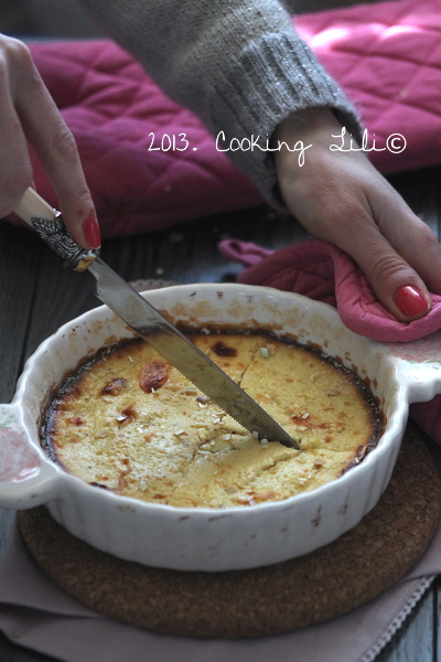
The length of the quiche is what?
Answer:
about 19 centimetres
Teleop here, how wide is the ribbed cuff so I can set the jaws?
Answer:
about 9 centimetres
For my depth test, please say which of the quiche and the ribbed cuff is the farther object.
Answer:
the ribbed cuff
